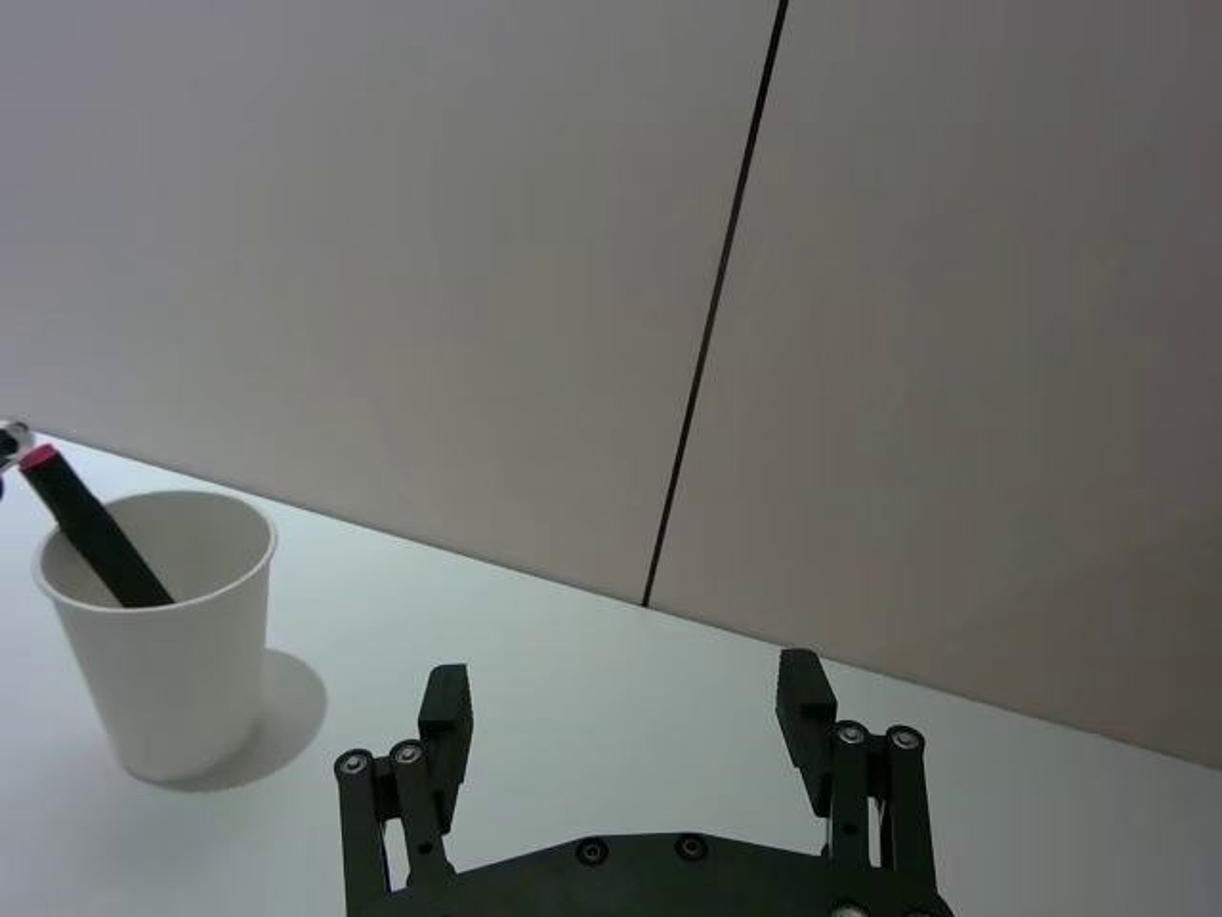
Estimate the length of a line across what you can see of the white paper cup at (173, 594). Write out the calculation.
True size ≈ 12.6 cm
Endpoints: (128, 497), (242, 743)
Apparent size = √((242 - 128)² + (743 - 497)²) = 271 px
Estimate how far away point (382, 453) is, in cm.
51.1
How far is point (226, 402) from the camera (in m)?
0.521
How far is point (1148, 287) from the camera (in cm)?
35.9
